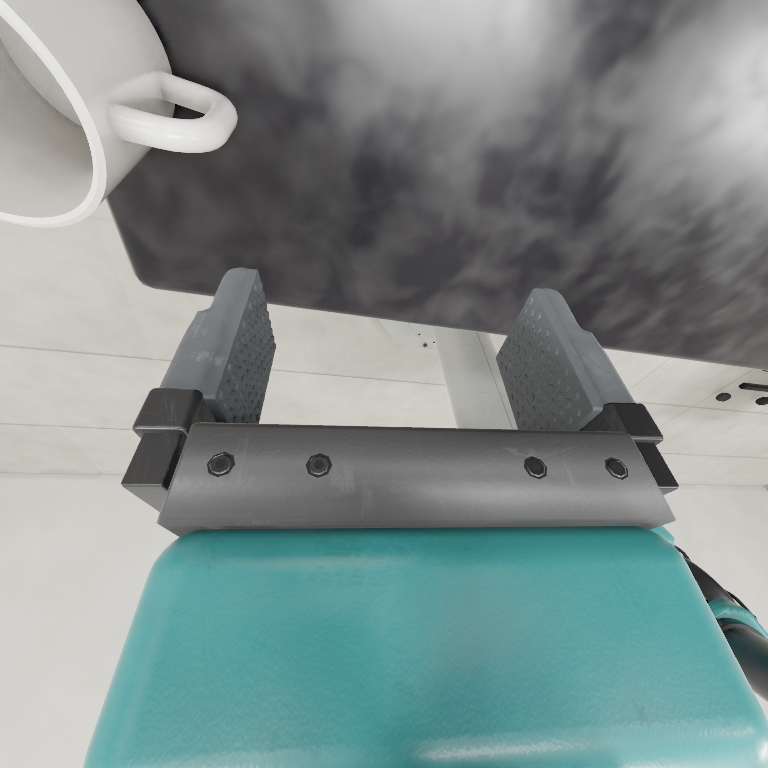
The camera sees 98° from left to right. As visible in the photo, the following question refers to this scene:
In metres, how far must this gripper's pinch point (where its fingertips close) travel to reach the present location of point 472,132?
0.158

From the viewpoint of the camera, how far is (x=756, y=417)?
2284mm

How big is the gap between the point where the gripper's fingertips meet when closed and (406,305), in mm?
182

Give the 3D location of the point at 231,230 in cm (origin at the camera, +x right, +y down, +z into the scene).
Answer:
(-11.0, -11.0, 23.8)

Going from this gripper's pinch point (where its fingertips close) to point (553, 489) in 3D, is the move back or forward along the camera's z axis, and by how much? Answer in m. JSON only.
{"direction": "back", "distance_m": 0.064}

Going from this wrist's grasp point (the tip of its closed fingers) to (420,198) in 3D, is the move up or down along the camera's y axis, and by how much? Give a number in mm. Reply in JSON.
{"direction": "up", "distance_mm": 105}

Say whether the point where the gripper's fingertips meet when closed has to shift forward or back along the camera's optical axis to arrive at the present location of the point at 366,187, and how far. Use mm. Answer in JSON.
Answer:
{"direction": "forward", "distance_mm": 95}

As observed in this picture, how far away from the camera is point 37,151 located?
15.7cm

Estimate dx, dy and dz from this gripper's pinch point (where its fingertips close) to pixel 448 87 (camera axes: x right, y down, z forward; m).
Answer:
(0.032, -0.142, 0.058)

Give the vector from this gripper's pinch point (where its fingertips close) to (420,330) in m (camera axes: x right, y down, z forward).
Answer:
(0.128, -0.168, 1.071)

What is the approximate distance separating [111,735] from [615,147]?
32.2 cm

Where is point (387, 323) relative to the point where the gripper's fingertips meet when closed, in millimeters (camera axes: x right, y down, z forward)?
(9, -209, 1156)

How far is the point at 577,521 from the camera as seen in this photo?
61 mm

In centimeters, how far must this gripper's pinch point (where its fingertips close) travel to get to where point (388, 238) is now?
15.1

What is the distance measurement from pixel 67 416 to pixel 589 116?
2.254m

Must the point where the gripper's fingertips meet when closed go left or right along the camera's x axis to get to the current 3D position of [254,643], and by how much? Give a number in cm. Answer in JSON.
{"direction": "left", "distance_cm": 2.2}

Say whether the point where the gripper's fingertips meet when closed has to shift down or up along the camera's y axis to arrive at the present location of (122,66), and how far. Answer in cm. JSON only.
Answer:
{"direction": "up", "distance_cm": 10.0}

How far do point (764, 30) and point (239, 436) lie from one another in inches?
12.91

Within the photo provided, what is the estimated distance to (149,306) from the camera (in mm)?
1191

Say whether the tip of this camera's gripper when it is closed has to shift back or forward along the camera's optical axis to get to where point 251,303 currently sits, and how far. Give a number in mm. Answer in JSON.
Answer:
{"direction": "back", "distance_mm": 28}
